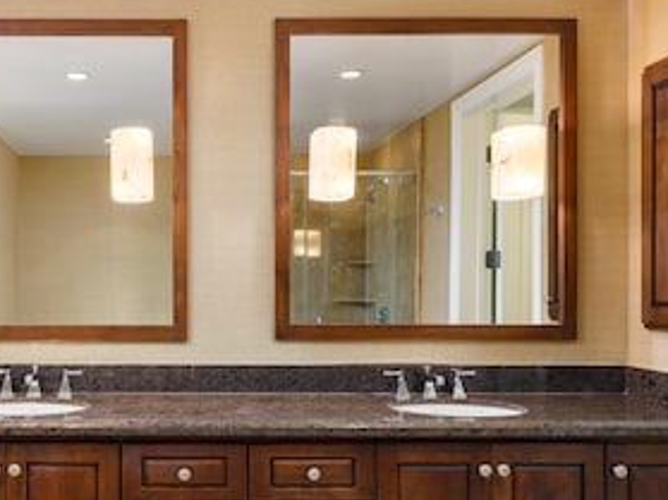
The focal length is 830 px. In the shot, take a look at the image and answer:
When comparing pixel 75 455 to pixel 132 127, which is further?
pixel 132 127

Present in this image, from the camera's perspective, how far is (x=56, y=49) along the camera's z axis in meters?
2.92

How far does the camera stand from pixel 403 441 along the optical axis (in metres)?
2.49

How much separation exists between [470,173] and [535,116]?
1.07 feet

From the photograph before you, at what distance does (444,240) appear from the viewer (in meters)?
3.13

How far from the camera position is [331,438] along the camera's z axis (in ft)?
8.05

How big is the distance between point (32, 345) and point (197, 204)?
80cm

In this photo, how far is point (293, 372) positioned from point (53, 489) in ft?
3.37

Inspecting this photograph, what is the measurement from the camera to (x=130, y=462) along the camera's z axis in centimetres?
234

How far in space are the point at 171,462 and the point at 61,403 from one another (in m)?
0.58

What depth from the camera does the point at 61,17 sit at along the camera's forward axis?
9.60ft

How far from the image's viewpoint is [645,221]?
3172 millimetres

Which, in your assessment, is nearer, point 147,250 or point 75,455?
point 75,455

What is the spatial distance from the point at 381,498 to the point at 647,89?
1725 mm

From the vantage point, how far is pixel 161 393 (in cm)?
292

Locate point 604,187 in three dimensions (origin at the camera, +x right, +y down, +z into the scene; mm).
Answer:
(952, -220, 3295)

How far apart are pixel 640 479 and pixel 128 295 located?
1725mm

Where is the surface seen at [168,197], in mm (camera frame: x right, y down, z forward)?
(-603, -193, 2968)

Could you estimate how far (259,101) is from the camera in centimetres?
306

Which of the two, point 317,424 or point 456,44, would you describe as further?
point 456,44

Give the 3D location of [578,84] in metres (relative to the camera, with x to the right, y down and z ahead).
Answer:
(0.86, -0.60, 3.30)
